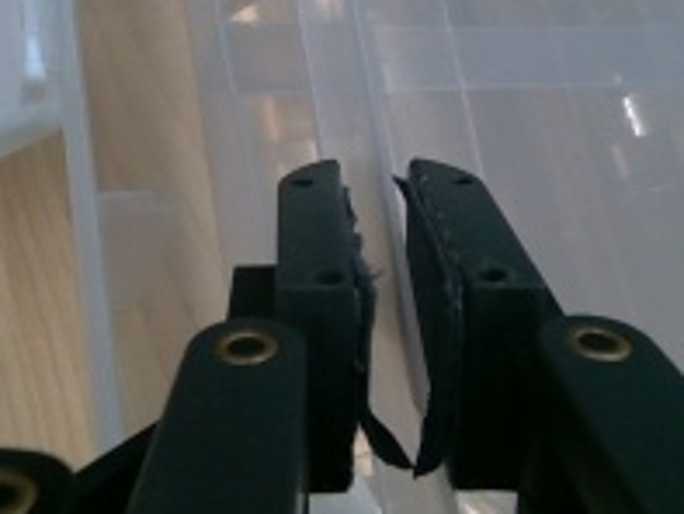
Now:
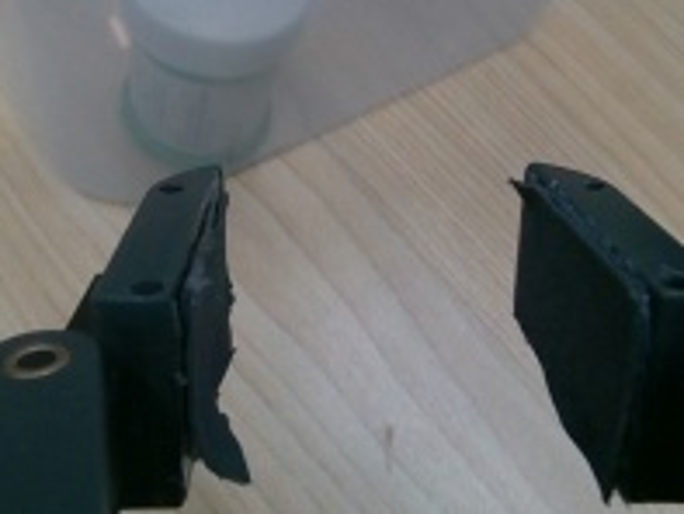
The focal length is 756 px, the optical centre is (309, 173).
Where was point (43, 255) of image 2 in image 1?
out of view
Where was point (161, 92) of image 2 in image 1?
out of view
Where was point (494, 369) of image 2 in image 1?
out of view
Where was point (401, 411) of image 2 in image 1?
out of view
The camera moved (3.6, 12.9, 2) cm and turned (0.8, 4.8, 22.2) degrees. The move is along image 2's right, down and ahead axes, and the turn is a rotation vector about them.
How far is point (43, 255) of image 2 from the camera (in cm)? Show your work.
In image 1: out of view, so can't triangulate
Depth: about 17.8 cm
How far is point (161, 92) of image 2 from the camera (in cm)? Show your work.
In image 1: out of view, so can't triangulate
Depth: about 16.0 cm
